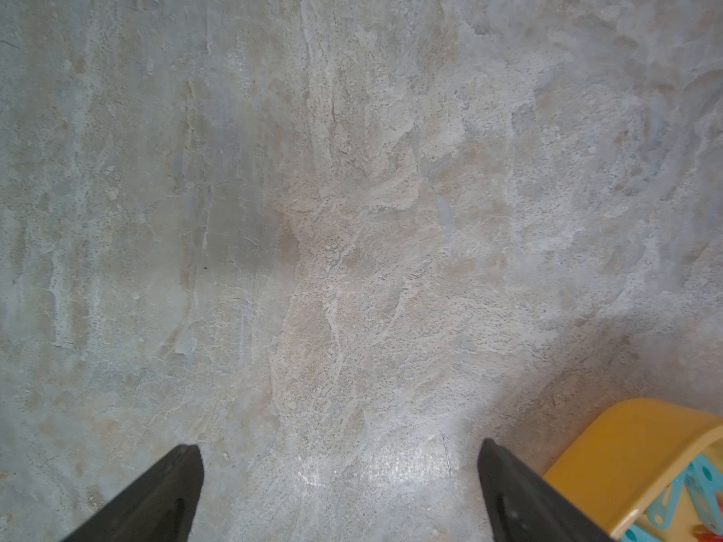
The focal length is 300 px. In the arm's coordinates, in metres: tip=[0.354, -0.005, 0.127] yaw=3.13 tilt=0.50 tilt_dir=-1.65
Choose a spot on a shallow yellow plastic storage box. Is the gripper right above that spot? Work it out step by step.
Shallow yellow plastic storage box: at (640, 443)
Spot straight below the gripper: (338, 364)
Error right in the image ≈ 0.165 m
Error up in the image ≈ -0.032 m
Image right, in the arm's axes = (cos(yaw), sin(yaw)) = (cos(3.13), sin(3.13)) = (-1.000, 0.012)
Image up, in the arm's axes = (-sin(yaw), cos(yaw)) = (-0.012, -1.000)
Move = error right × image right + error up × image up = 0.165 × (-1.000, 0.012) + (-0.032) × (-0.012, -1.000) = (-0.165, 0.034) m
Goal = tip + move = (0.354, -0.005) + (-0.165, 0.034) = (0.189, 0.029) m
Length of the move = √((-0.165)² + 0.034²) = 0.168 m
Lined up (within 0.02 m)? 0.168 ≥ 0.02, so no
